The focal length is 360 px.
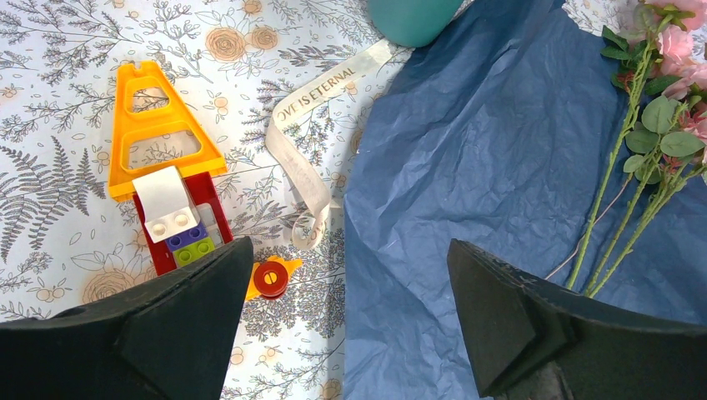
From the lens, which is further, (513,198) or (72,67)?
(513,198)

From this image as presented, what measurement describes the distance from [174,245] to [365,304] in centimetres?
17.5

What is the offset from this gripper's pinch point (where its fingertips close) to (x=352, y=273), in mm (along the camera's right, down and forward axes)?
(-1, 47, 186)

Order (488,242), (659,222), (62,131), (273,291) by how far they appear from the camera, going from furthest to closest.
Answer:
(659,222), (488,242), (62,131), (273,291)

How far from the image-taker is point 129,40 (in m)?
0.348

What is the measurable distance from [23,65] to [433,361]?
0.473m

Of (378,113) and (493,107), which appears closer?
(378,113)

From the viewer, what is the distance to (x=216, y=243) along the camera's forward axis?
33.0 centimetres

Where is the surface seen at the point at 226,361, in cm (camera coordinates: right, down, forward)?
(-4.4, 5.4, 12.2)

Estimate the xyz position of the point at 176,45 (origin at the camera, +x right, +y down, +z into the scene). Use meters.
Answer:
(-0.181, -0.160, 0.358)

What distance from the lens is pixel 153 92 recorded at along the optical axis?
1.129 ft

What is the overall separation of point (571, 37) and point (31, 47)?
24.48 inches

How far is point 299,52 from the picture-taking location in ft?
1.285

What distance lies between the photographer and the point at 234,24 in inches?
14.91

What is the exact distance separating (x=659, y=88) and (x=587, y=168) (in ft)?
0.529

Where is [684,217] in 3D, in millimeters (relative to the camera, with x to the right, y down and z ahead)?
(449, 18, 484)

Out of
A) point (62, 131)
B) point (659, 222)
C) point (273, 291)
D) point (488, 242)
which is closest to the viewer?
point (273, 291)

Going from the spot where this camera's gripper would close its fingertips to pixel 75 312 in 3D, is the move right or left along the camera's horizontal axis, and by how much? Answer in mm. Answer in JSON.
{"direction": "left", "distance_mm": 59}

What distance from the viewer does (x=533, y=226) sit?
1.394 ft

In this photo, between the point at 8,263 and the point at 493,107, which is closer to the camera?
the point at 8,263

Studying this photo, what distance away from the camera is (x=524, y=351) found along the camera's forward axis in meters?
0.083

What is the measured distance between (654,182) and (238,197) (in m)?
0.523

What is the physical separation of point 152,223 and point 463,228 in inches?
11.95

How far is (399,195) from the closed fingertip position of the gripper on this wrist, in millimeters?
211

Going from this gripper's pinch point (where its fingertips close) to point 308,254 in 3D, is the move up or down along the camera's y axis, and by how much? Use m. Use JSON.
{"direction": "down", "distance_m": 0.031}

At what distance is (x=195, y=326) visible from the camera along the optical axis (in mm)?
97

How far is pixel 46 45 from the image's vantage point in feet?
1.076
